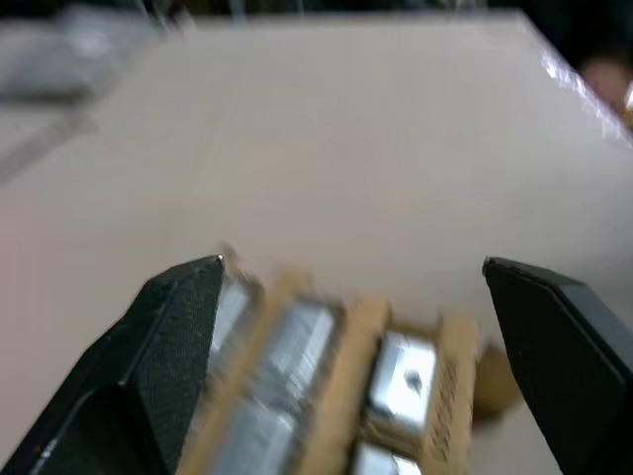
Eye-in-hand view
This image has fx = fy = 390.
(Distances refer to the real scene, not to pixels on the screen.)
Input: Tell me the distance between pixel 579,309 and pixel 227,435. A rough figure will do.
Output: roughly 12 cm
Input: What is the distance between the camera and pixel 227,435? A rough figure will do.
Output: roughly 14 cm
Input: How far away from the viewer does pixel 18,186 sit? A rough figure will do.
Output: roughly 31 cm
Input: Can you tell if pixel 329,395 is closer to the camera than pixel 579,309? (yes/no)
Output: no
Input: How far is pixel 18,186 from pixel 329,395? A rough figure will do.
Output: roughly 31 cm
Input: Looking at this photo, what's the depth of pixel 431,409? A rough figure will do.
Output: roughly 15 cm
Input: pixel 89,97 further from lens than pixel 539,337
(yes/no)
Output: yes
